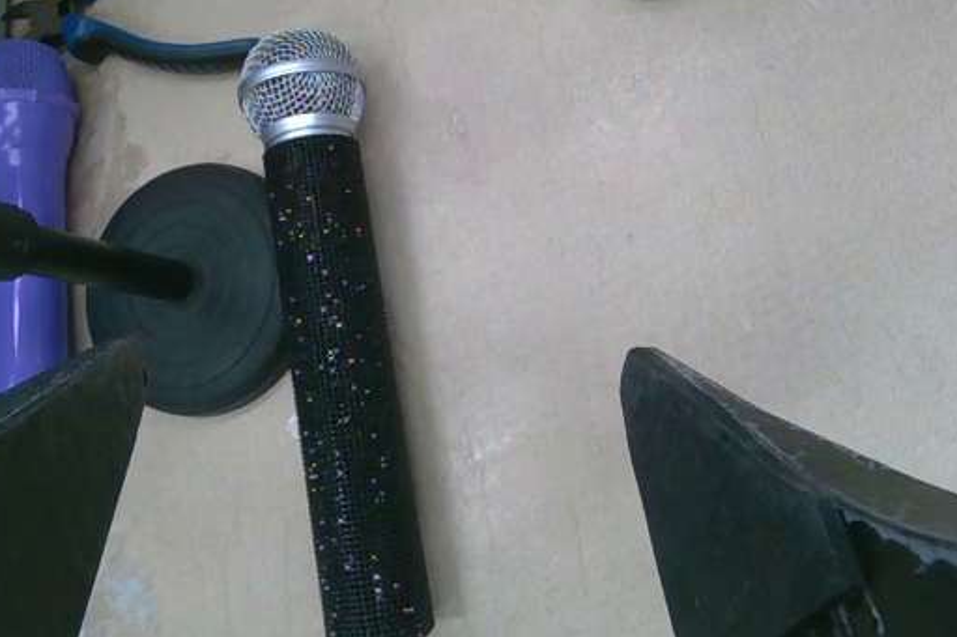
Which word, left or right, makes 'the purple plastic microphone at <23, 109> is not to the ___ of the gripper' false from the camera's view? -> Left.
Which of the purple plastic microphone at <23, 109> or the cylindrical glitter-black microphone at <303, 96> could be slid left, as the camera sees it, without getting any closer to the other? -> The purple plastic microphone.
Does the right half of the photo contain more or less of the round-base mic stand at <176, 273> than the left half? -> Less.
Would a gripper starting at the right edge of the image have less or more risk of hitting the cylindrical glitter-black microphone at <303, 96> than one at the left edge? -> Less.
